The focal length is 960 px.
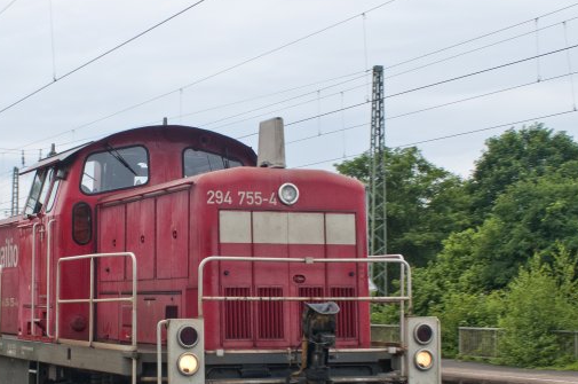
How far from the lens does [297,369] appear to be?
26.3 ft

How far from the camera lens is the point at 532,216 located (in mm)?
39410

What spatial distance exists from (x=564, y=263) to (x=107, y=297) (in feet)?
70.0

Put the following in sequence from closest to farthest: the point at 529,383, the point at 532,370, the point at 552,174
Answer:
1. the point at 529,383
2. the point at 532,370
3. the point at 552,174

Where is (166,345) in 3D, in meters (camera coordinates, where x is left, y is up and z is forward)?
(1.02, -1.28, 7.87)

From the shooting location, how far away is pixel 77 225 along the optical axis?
9.96 m

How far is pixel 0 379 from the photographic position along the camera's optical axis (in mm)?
11740

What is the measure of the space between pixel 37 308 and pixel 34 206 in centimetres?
119

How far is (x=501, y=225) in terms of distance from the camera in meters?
39.9

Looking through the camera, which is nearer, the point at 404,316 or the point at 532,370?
the point at 404,316

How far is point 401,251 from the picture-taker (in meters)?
49.7

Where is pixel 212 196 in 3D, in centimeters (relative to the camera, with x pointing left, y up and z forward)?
(68, -4, 843)

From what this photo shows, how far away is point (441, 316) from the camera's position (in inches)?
1227

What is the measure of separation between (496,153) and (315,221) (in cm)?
4815

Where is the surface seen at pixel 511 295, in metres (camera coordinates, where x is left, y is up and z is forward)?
(-6.42, -3.01, 28.30)

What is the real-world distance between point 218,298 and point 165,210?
60.3 inches

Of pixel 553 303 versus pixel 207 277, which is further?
pixel 553 303

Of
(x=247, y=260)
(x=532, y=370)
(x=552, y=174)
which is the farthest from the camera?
(x=552, y=174)

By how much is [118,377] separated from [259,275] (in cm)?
157

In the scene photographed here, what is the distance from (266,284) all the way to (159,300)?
1.10 m

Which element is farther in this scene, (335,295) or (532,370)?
(532,370)

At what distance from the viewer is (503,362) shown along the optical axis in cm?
2734

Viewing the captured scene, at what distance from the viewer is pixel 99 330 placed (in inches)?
389
